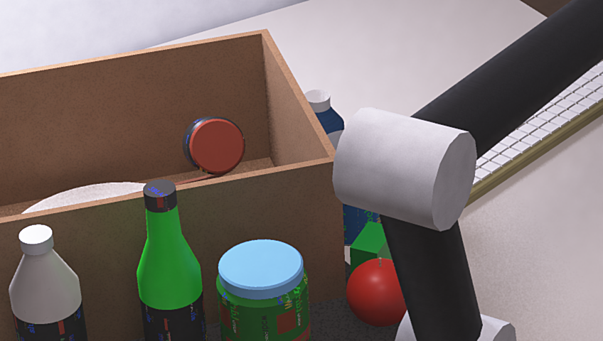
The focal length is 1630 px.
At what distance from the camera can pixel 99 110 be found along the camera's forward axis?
185.2 centimetres

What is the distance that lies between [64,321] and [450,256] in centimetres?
40.3

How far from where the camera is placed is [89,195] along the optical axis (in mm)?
1860

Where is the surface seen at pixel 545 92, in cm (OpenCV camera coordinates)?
(20.6, -6.6, 136.9)

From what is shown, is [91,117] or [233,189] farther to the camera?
[91,117]

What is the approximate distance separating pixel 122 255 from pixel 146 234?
3.2cm

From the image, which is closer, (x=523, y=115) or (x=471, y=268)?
(x=523, y=115)

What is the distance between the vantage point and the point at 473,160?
4.137ft

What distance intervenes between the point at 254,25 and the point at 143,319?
31.00 inches

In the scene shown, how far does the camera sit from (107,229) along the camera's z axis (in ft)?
5.209

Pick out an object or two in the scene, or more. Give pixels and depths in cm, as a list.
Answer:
- jar (213, 145): 171.0 cm

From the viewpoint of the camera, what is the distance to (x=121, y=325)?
5.421 ft

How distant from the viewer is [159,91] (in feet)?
6.102

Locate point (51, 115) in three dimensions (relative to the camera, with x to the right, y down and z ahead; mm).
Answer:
(-283, -62, 1838)

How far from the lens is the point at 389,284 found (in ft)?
5.335

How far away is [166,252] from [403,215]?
0.333 meters

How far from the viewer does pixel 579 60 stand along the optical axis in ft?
4.642
